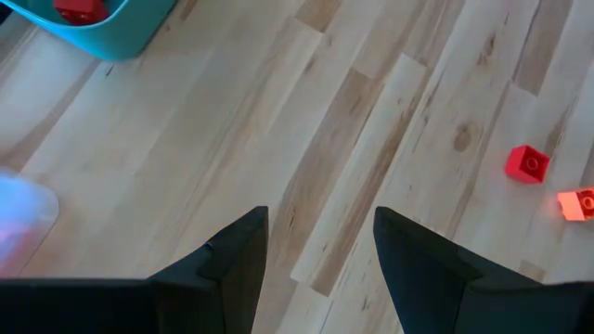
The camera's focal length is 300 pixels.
* **the red block at (526, 165) along-axis offset from the jaw tips (centimeters):** 20.8
* **the orange block at (576, 200) along-axis offset from the jaw tips (centimeters):** 19.6
* **the red block at (526, 165) left/right from fingers (centimeters):** 23.5 to the right
* **TCP lateral offset to the orange block at (576, 200) (centimeters):** 29.0 to the right
